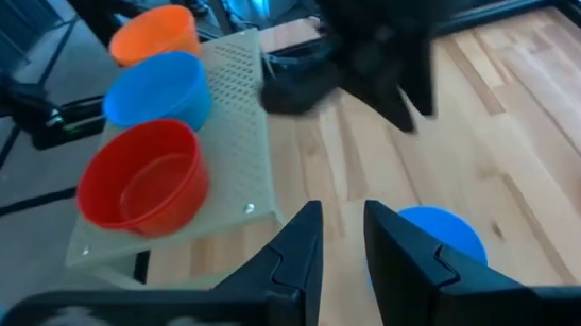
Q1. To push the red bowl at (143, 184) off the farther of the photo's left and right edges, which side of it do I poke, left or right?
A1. Left

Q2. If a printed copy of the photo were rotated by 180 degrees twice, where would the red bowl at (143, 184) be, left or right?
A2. Left

